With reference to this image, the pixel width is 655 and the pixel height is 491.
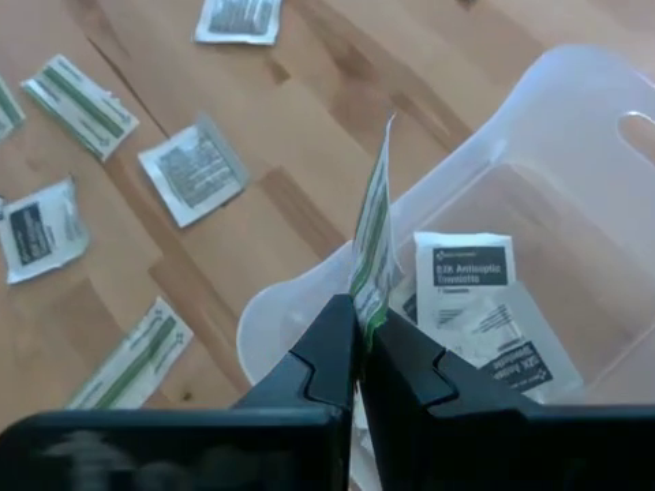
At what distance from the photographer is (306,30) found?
292mm

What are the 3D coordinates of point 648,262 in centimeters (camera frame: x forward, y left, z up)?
(23.7, -17.1, -0.9)

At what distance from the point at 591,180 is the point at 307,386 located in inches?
9.78

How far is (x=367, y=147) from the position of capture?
26.7 cm

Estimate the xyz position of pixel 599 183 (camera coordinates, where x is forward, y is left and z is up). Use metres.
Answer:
(0.251, -0.153, 0.035)

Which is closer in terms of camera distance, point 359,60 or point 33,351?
point 33,351

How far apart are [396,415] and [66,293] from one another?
0.804ft

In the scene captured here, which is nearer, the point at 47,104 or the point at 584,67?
the point at 584,67

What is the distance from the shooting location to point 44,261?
26.2cm

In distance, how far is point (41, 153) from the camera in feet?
0.925

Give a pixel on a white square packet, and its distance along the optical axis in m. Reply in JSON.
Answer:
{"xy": [472, 289], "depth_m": 0.225}

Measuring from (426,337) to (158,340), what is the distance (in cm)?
20.2

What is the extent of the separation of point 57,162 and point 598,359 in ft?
1.094

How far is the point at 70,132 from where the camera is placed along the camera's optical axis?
284mm

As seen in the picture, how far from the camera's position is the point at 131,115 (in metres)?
0.284

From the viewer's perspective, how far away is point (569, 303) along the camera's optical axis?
236mm

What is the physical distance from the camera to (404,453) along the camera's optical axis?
2.83 inches

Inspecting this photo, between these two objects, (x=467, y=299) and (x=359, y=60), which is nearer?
(x=467, y=299)
